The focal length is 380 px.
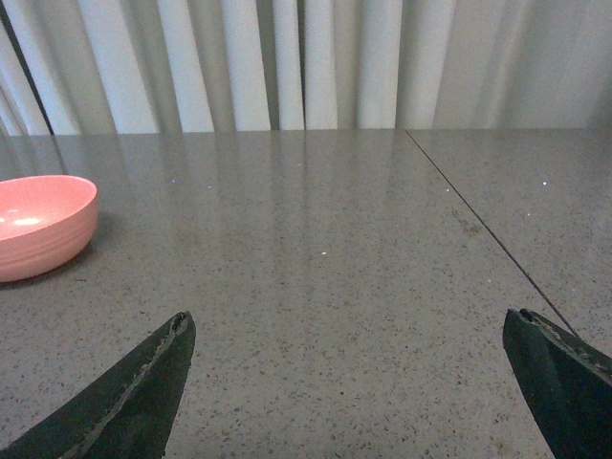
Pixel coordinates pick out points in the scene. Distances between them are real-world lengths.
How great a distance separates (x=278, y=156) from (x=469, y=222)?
309mm

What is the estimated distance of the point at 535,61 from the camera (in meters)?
0.688

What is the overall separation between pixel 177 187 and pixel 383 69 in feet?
1.390

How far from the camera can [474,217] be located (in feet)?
1.364

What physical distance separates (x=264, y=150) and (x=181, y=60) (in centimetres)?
23.2

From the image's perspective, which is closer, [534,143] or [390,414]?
[390,414]

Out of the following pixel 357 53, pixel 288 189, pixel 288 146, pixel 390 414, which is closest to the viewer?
pixel 390 414

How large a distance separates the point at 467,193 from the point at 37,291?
45.9cm

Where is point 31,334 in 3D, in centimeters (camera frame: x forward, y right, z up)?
(27.0, -19.7, -7.2)

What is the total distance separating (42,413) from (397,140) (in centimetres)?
60.1

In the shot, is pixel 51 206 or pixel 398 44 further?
pixel 398 44

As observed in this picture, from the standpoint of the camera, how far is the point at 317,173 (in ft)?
1.741

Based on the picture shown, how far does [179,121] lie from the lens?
743 mm

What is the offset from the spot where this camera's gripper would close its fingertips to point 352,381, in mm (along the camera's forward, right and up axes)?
(132, 20, -68)

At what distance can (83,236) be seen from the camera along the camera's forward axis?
0.325 metres

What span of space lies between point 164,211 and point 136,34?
414 millimetres

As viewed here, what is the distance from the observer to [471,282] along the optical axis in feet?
1.035

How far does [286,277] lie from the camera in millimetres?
324

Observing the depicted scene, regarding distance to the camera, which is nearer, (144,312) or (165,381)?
(165,381)

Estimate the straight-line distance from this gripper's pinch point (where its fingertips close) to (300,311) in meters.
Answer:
0.192

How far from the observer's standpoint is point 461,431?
20.4 cm

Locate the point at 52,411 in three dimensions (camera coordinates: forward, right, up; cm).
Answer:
(21.6, -14.6, -10.2)

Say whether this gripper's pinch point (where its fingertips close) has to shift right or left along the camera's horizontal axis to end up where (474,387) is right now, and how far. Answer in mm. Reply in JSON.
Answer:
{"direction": "right", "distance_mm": 93}

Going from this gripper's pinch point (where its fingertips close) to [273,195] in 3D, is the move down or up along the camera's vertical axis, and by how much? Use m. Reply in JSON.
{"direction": "up", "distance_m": 0.070}

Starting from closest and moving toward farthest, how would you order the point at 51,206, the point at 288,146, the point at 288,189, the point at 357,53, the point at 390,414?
the point at 390,414 < the point at 51,206 < the point at 288,189 < the point at 288,146 < the point at 357,53

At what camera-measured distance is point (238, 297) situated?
30.3 cm

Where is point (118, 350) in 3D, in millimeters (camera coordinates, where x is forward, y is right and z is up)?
(256, -127, -79)
